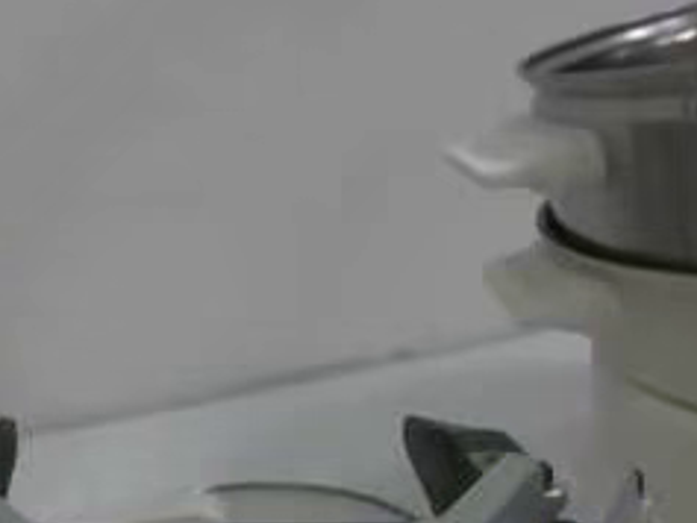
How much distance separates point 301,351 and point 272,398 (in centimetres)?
4.9

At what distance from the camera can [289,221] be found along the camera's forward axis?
2.354ft

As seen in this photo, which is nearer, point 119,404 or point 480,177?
point 480,177

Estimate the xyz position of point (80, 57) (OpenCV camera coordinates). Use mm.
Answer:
(-195, -149, 678)

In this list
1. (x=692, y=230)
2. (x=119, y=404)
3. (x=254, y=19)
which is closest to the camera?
(x=692, y=230)

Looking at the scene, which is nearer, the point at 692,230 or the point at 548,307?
the point at 692,230

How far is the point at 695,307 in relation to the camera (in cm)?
36.4

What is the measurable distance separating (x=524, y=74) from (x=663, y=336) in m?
0.127

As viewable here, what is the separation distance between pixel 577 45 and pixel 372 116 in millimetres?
224

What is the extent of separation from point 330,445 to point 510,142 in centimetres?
27.9

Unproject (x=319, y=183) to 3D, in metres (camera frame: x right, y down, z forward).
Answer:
(-0.024, -0.057, 0.713)

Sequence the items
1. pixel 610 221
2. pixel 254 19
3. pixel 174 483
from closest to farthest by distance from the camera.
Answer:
pixel 610 221 < pixel 174 483 < pixel 254 19

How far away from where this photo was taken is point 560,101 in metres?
0.392

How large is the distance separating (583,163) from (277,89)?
14.00 inches

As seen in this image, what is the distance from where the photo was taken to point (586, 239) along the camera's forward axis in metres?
0.410

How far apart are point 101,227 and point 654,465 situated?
434 millimetres

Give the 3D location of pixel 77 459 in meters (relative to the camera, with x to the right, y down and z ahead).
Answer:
(-0.190, 0.139, 0.661)

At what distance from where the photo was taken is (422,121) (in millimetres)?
708

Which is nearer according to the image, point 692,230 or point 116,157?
point 692,230

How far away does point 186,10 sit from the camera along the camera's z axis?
676 millimetres

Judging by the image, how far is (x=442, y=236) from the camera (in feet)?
2.393

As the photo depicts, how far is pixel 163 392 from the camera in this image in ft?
2.426

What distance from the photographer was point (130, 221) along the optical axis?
709 mm
